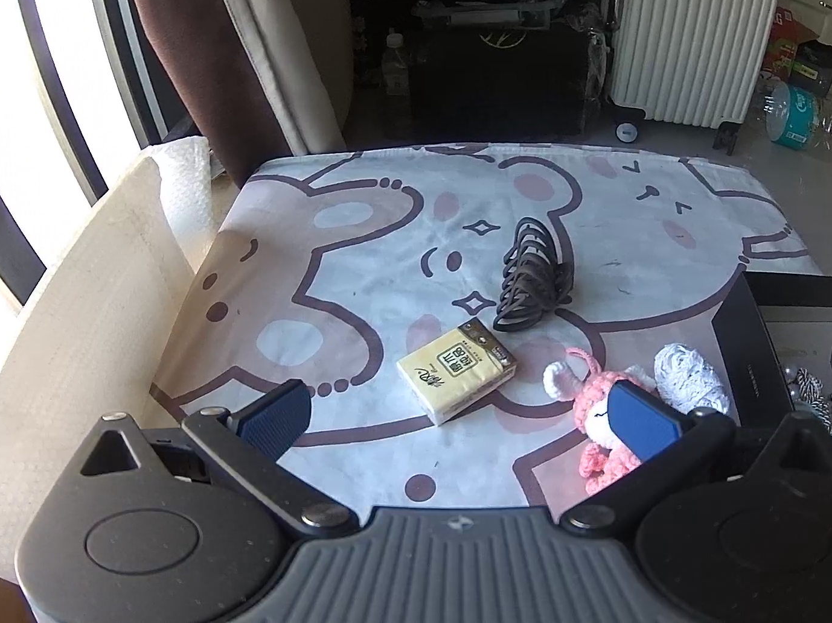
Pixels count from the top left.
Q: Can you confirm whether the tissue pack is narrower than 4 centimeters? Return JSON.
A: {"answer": false}
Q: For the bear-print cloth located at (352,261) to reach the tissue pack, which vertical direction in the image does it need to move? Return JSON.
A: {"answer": "down"}
